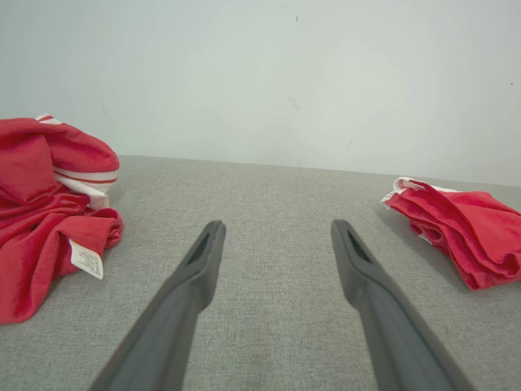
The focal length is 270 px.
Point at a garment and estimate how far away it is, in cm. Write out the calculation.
Position in the image: (21, 172)
Endpoints: (21, 118), (24, 320)
Apparent span = sqrt((24 - 21)**2 + (320 - 118)**2) = 202 px
Real span ~ 14.7 cm
Distance from the camera = focal length * real span / apparent span = 270 * 14.7 / 202 = 19.6 cm
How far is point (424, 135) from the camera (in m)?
0.684
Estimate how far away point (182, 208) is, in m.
0.302
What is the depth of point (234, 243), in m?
0.261
